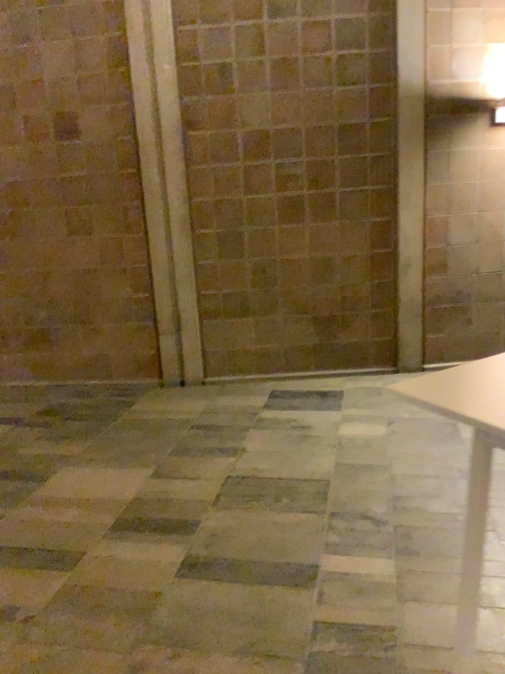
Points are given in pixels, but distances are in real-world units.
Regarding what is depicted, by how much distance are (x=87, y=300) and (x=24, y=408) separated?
103 cm

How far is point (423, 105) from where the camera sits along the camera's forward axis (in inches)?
174

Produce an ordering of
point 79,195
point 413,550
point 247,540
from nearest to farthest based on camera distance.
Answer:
point 413,550
point 247,540
point 79,195

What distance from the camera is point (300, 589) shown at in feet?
7.27

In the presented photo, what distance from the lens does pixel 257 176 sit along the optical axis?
4.50 meters

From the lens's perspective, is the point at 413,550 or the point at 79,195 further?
the point at 79,195

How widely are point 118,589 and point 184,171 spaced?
3211 millimetres

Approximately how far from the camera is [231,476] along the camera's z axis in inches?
126

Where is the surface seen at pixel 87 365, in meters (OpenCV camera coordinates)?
(-1.47, 0.32, 4.97)

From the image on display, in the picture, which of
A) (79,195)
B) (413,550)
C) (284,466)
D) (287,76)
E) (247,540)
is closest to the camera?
(413,550)

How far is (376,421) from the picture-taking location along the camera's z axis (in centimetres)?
385

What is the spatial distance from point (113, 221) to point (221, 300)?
3.63 feet

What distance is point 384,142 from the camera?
444 cm

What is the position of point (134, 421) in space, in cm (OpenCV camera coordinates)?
(-87, 68, 414)

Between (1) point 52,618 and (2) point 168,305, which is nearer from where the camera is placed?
(1) point 52,618

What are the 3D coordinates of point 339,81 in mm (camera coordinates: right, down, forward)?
(685, -1929, 4348)

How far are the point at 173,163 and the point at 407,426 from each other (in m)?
2.68

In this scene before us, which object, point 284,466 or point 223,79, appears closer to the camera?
point 284,466

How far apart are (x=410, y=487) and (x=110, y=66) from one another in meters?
3.77

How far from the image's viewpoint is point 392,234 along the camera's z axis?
460 centimetres

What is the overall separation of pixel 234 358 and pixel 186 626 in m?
2.93

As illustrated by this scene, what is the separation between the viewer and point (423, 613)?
6.64 ft

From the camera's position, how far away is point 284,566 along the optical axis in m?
2.37
